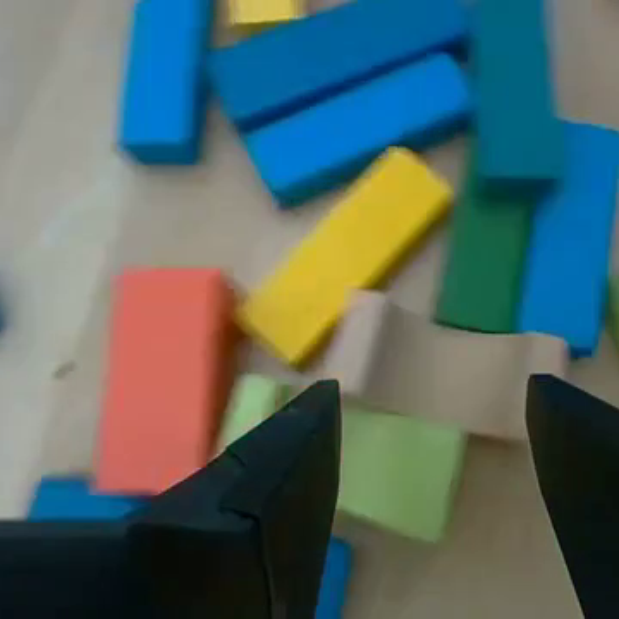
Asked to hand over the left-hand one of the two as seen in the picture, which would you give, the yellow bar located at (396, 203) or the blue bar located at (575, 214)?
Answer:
the yellow bar
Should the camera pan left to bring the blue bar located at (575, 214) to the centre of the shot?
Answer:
no
